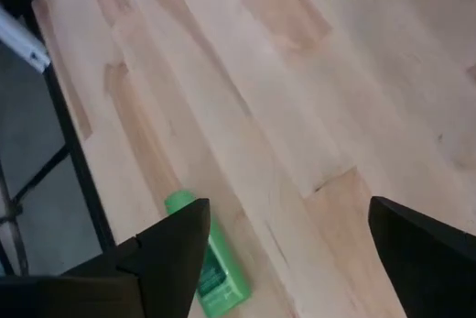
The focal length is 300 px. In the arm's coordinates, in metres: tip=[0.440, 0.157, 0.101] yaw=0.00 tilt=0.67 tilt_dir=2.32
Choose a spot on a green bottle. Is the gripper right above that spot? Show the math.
Green bottle: pixel (223, 291)
Spot straight below the gripper: (357, 206)
Offset right in the image: about -0.087 m
Offset up in the image: about -0.059 m
Image right, in the arm's axes = (cos(yaw), sin(yaw)) = (cos(0.00), sin(0.00)) = (1.000, 0.000)
Image up, in the arm's axes = (-sin(yaw), cos(yaw)) = (0.000, 1.000)
Move = offset right * image right + offset up * image up = -0.087 * (1.000, 0.000) + (-0.059) * (0.000, 1.000) = (-0.087, -0.059) m
Goal = tip + move = (0.440, 0.157) + (-0.087, -0.059) = (0.353, 0.098) m
Length of the move = sqrt((-0.087)^2 + (-0.059)^2) = 0.105 m
Lined up (within 0.02 m)? 0.105 >= 0.02, so no
